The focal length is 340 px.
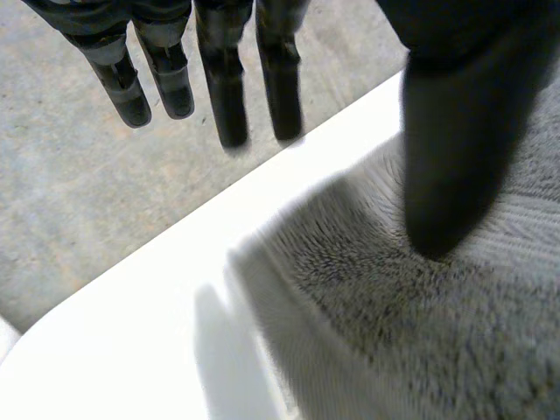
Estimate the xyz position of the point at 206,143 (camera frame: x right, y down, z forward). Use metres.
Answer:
(-0.106, -0.101, 0.495)

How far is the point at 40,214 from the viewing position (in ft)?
1.44

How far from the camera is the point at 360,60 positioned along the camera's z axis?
0.56m

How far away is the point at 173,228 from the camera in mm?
469

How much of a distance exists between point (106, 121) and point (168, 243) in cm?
18.4

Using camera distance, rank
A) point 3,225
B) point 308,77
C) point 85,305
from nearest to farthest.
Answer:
point 85,305 → point 3,225 → point 308,77

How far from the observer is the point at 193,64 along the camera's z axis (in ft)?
1.54

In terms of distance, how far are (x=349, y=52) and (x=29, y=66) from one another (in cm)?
44.3

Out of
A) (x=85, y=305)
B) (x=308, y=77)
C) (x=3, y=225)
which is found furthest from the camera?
(x=308, y=77)

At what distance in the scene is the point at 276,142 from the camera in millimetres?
531

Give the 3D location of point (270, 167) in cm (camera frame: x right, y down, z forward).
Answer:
(-1.4, -6.3, 47.7)

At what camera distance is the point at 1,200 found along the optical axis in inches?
16.55

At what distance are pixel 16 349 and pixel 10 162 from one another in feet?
0.73

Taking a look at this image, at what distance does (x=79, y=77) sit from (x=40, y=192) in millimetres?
153

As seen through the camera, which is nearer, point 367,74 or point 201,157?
point 201,157

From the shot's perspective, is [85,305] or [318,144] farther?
[318,144]

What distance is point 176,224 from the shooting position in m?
0.48

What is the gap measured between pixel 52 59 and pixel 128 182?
0.17 meters

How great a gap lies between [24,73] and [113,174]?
150 mm

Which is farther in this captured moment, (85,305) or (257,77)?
(257,77)

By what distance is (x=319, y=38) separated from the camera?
52.9cm

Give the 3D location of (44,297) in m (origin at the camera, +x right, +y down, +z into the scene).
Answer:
(-0.316, 0.112, 0.454)

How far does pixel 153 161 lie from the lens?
47.4cm
